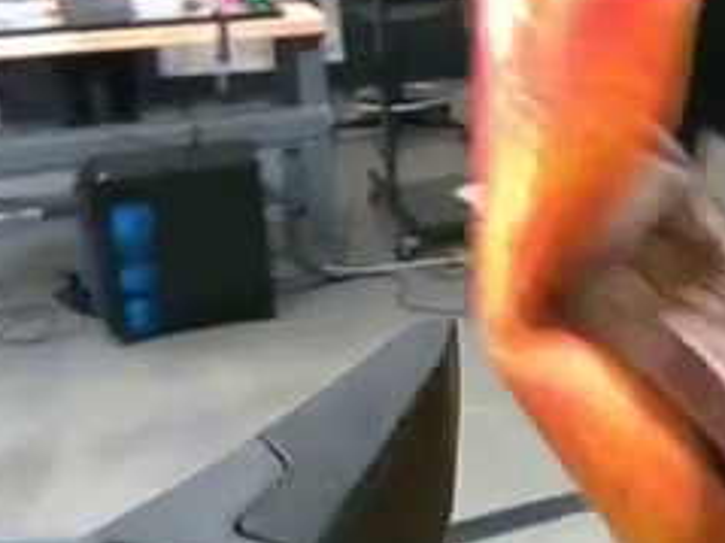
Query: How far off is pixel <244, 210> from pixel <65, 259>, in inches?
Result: ~39.4 in
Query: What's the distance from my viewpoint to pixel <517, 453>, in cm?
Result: ~241.7 cm
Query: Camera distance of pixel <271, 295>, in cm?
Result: ~315.7 cm
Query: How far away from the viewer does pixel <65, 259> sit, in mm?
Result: ~3716 mm
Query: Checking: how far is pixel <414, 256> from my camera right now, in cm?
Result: ~355.5 cm
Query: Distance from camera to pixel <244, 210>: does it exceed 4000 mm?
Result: no
